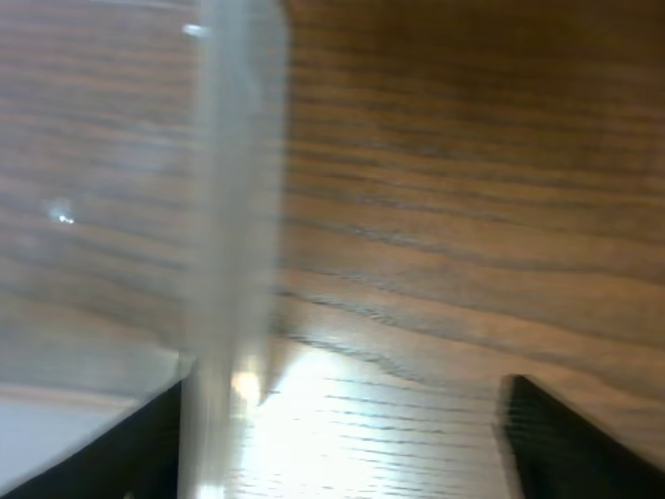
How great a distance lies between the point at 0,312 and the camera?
0.194 metres

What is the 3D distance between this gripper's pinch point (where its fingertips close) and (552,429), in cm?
4.0

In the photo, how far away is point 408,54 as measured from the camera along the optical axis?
16.0cm

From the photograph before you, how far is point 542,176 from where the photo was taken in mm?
163

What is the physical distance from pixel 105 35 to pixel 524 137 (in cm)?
15.9

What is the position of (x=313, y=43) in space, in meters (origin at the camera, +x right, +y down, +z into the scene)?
(-0.007, -0.075, 0.163)

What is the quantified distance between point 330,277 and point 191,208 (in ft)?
0.198

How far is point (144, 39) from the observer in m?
0.168

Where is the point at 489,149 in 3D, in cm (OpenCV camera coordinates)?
(5.8, -3.7, 16.3)

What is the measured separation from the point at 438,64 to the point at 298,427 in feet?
0.504

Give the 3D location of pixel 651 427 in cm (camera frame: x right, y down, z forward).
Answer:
(12.9, 7.2, 17.4)

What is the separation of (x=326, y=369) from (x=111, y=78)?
0.140m

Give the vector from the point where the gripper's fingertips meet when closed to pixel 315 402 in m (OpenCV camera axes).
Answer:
(-0.011, 0.029, 0.092)

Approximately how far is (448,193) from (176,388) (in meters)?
0.119

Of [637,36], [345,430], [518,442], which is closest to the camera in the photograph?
[518,442]

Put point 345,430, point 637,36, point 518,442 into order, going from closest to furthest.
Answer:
point 518,442, point 637,36, point 345,430

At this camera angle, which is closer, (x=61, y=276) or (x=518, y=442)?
(x=518, y=442)

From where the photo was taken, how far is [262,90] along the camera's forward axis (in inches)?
6.59

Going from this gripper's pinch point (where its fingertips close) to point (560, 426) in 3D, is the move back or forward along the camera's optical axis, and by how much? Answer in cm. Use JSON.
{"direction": "back", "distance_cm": 2.3}

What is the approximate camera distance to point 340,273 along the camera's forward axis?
0.177m

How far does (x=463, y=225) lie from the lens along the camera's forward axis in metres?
0.169

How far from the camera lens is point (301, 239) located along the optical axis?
176mm

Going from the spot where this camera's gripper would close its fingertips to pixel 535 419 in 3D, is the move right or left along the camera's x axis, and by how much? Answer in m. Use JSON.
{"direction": "right", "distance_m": 0.032}

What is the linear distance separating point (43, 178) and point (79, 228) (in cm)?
2.4

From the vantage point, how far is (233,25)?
164 mm

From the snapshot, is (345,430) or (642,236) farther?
(345,430)
